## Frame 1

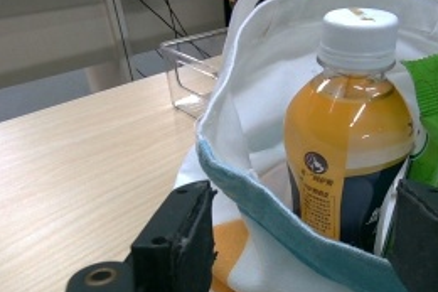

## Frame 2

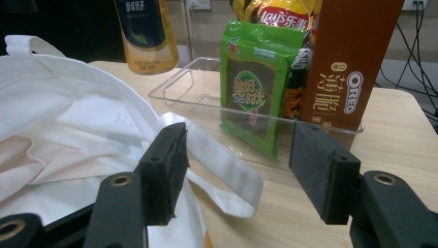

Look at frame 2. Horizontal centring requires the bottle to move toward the right.
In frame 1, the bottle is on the right.
